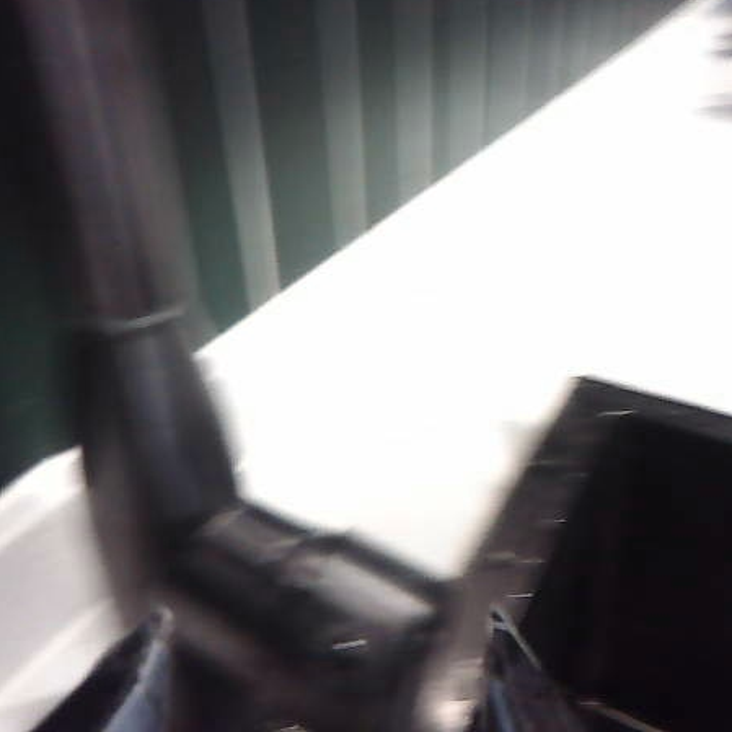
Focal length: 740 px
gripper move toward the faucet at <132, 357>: 47 millimeters left, 2 millimeters up, 68 millimeters forward.
